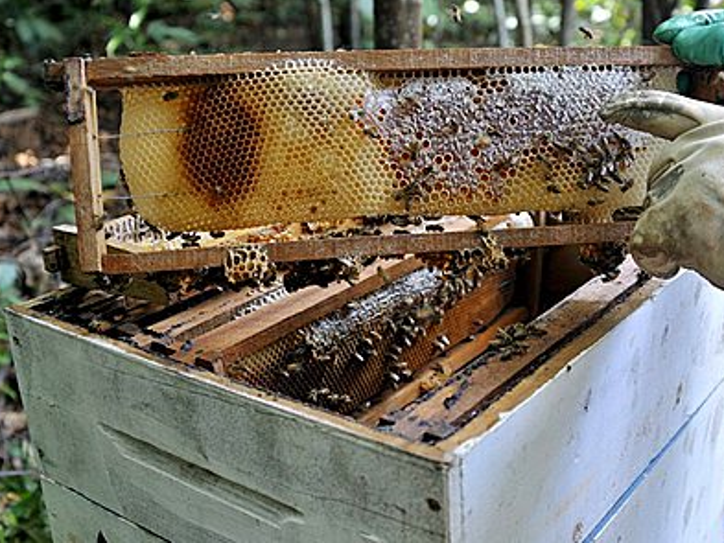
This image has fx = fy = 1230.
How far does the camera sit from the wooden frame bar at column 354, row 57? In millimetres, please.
874 millimetres.
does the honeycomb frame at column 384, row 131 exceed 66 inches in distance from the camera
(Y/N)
N.
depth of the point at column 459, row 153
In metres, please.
0.907 metres.
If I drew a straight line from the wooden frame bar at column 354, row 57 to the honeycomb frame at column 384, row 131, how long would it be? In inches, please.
2.3 inches.
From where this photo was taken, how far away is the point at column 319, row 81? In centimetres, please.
88.2 centimetres.
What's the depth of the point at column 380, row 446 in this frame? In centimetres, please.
73.2 centimetres.
